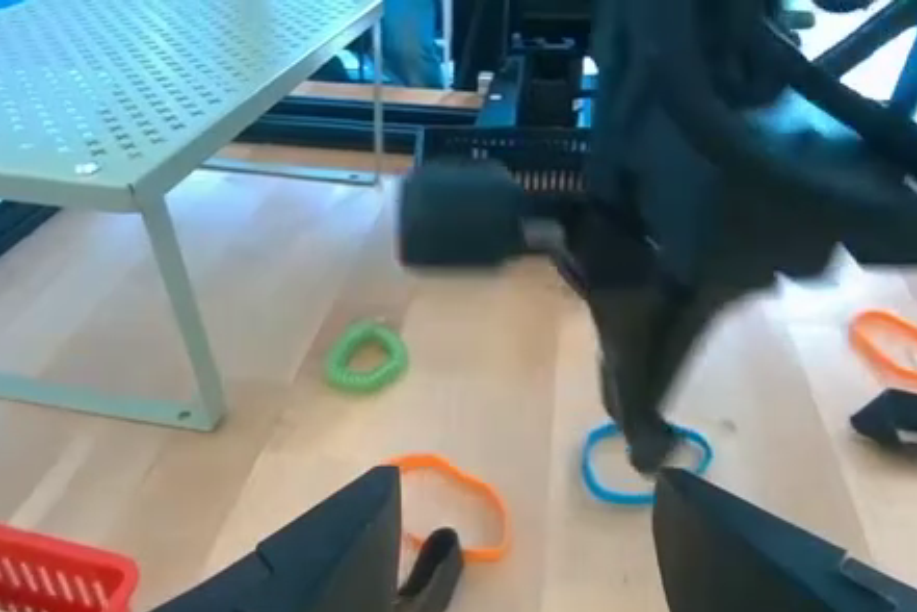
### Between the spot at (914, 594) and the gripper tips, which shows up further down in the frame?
The spot at (914, 594)

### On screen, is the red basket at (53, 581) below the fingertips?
Yes

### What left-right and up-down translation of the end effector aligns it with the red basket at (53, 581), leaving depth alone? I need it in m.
0.147 metres left, 0.083 metres down

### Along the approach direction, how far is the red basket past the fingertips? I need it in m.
About 0.089 metres

